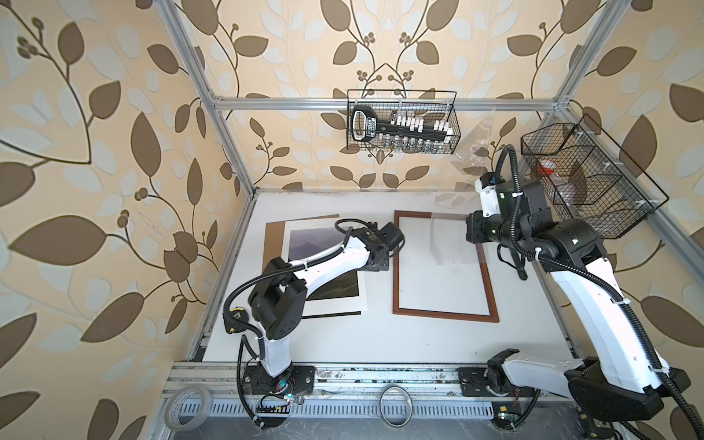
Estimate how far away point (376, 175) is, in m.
1.208
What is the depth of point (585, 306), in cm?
40.2
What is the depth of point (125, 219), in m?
0.625
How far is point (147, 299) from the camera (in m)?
0.686
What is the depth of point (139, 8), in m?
0.665
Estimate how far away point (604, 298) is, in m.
0.383
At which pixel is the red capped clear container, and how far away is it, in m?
(546, 165), 0.894 m
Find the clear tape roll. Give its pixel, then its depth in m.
(187, 408), 0.719 m
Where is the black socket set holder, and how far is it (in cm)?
(365, 125), 86.4 cm
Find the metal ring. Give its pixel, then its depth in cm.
(408, 391), 74.8 cm
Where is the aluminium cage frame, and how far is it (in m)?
(554, 107), 0.929 m
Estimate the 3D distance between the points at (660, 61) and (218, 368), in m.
1.377
